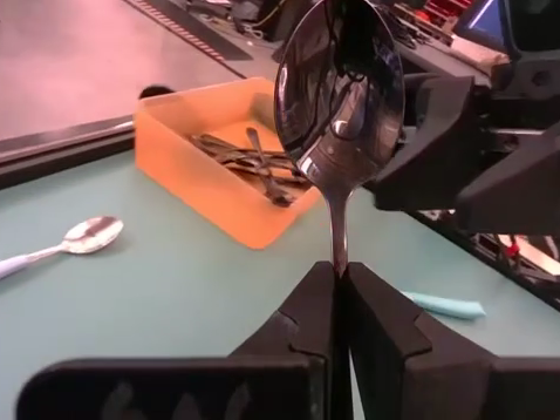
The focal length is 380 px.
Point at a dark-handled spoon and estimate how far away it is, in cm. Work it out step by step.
Location: (339, 92)
Edges: (278, 134), (398, 134)
Span in the image = 398 − 278 = 120 px
Real span ≈ 3.4 cm
Distance = focal length × real span ÷ span in the image = 380 × 3.4 ÷ 120 = 10.8 cm
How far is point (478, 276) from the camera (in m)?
0.497
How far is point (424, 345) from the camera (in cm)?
6.1
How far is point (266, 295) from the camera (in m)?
0.332
